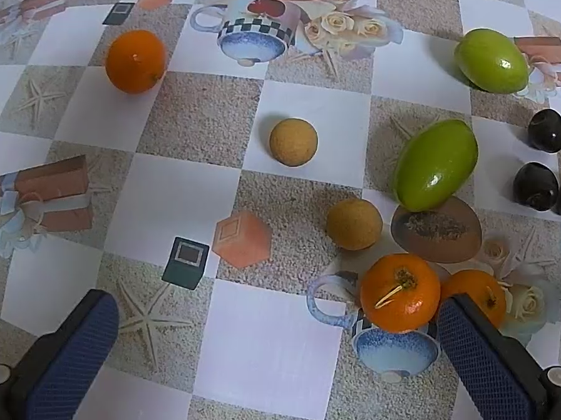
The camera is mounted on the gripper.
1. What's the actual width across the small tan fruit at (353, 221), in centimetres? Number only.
2.7
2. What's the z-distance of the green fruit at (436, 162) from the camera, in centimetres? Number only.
17.2
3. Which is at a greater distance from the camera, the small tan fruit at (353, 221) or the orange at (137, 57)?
orange
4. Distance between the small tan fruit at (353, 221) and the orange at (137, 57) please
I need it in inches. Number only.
5.9
